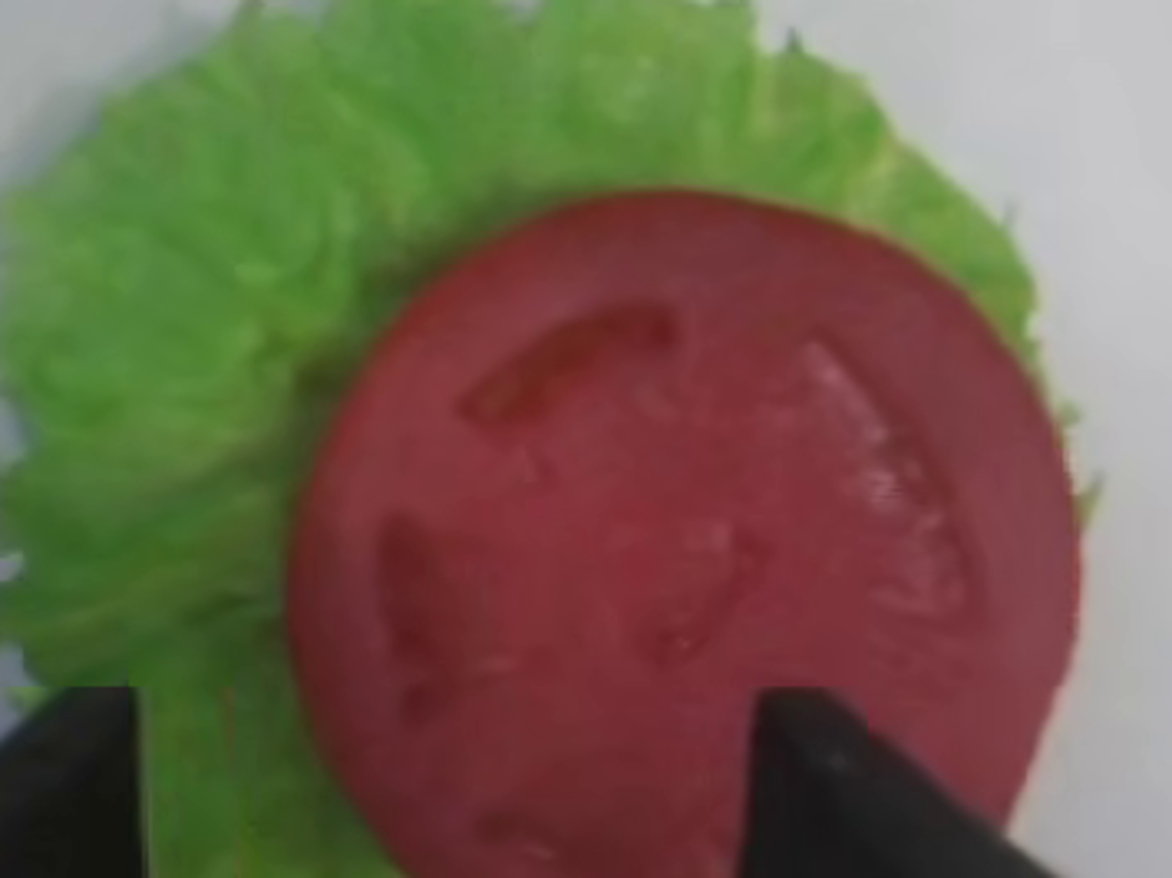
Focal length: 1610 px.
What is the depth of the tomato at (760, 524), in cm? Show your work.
Physical size ~ 8.0 cm
Opposite edges: (328, 761), (1026, 379)
Size in the image = sqrt((1026 - 328)**2 + (761 - 379)**2) = 796 px
Depth = focal length * physical size / size in the image = 1610 * 8.0 / 796 = 16.2 cm
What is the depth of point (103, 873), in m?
0.107
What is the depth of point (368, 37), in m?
0.167
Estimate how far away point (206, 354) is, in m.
0.171
